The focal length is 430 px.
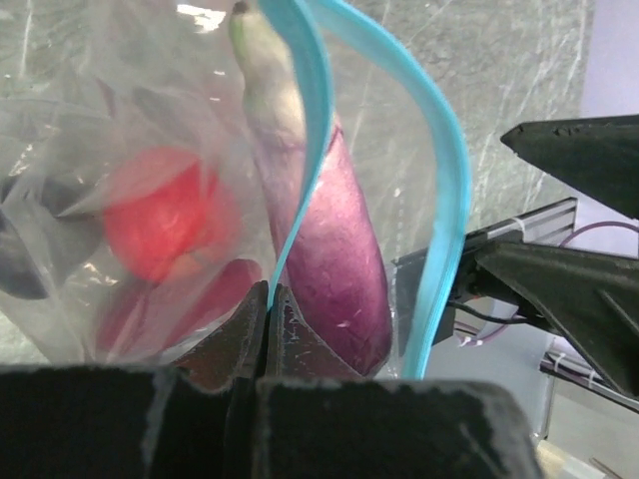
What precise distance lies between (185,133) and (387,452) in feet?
0.973

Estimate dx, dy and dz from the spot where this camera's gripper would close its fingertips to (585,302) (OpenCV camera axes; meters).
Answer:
(0.106, 0.003, 0.002)

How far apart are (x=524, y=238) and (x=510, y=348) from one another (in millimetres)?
185

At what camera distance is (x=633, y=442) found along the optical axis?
781 millimetres

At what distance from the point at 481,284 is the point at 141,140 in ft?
1.450

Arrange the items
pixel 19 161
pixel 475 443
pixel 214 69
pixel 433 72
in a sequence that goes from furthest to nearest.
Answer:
pixel 433 72 > pixel 214 69 > pixel 19 161 > pixel 475 443

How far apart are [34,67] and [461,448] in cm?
28.4

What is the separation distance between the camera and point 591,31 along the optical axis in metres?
0.657

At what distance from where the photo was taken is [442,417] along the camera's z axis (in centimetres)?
3.2

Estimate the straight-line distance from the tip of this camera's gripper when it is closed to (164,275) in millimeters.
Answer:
164

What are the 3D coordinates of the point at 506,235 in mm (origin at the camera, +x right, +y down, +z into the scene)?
(258, -6, 612)

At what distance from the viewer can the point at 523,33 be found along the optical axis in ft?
1.773

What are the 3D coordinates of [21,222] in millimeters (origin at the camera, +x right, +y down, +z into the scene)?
(-176, -10, 241)

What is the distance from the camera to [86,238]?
266 mm

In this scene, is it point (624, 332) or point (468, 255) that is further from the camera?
point (468, 255)

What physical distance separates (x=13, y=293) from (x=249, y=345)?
231mm

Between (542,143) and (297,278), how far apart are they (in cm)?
11.0

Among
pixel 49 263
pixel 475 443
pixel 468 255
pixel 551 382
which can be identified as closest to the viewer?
pixel 475 443

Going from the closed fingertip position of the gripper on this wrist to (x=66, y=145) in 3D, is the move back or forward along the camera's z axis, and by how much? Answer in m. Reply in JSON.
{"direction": "forward", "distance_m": 0.100}

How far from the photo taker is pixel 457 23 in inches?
17.92

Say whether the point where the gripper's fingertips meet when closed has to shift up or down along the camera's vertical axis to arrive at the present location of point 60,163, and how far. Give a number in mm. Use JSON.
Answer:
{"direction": "up", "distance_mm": 64}

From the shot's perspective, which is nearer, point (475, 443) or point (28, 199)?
point (475, 443)

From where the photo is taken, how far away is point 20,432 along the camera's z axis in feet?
0.097

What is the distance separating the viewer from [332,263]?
0.148 m

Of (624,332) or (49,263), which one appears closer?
(624,332)

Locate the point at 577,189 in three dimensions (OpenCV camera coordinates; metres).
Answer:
(0.109, -0.021, 0.188)

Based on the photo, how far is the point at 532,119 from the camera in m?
0.600
